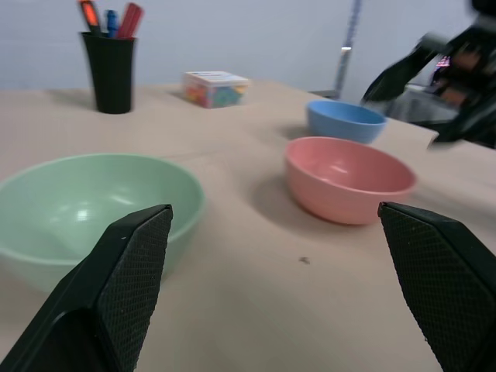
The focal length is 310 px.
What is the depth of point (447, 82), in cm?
28.2
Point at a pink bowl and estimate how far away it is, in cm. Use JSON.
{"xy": [339, 178], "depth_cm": 37.1}
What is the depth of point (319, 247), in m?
0.275
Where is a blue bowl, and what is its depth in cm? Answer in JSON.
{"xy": [335, 119], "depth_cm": 44.7}
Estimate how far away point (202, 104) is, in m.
0.628
